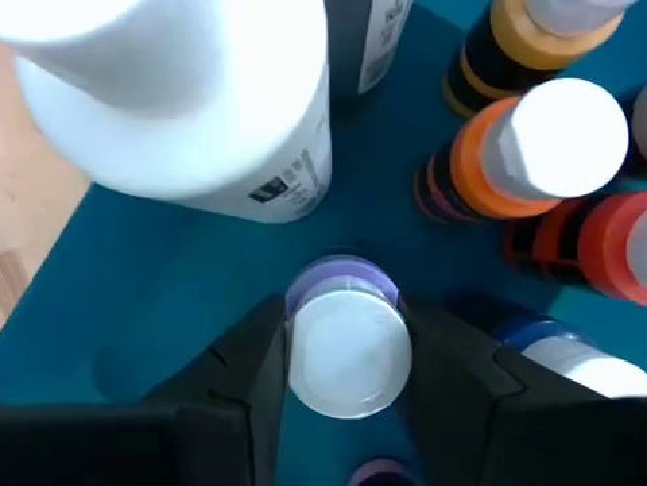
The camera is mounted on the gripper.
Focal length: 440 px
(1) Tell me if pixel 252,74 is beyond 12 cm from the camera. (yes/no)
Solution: no
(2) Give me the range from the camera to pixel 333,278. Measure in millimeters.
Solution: about 106 mm
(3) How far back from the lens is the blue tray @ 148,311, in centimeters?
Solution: about 20.5 cm
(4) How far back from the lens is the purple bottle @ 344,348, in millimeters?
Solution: about 90 mm
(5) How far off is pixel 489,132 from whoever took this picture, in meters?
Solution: about 0.117 m
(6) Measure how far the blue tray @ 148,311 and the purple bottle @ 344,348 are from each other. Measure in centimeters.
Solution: about 14.4 cm
